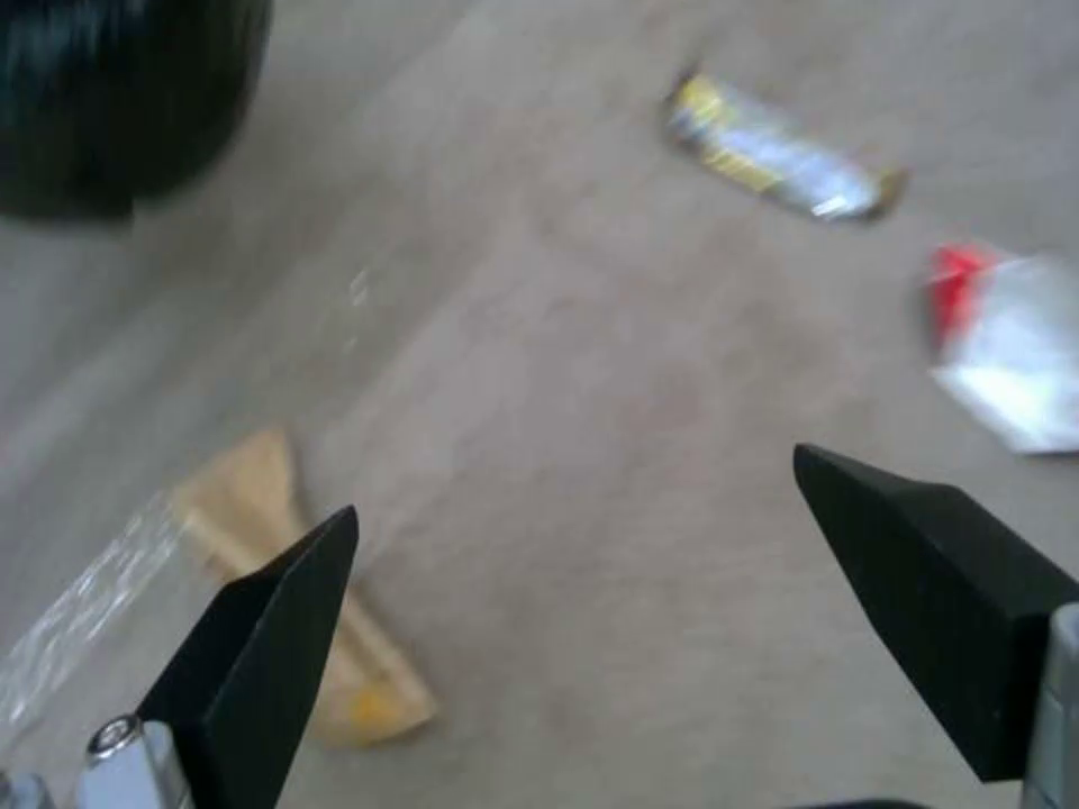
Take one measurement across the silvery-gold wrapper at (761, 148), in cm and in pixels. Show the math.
Real span ≈ 20.8 cm
Edge pixels: (667, 101), (886, 211)
Span in the image = √((886 - 667)² + (211 - 101)²) = 245 px
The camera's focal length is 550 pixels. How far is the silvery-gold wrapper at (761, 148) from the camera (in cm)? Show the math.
Depth = focal length · real span / span in the image = 550 · 20.8 / 245 = 46.7 cm
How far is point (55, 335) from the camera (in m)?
0.444
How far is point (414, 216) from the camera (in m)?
0.485
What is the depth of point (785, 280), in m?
0.439
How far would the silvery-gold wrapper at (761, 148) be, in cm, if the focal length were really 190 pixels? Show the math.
Depth = focal length · real span / span in the image = 190 · 20.8 / 245 = 16.1 cm
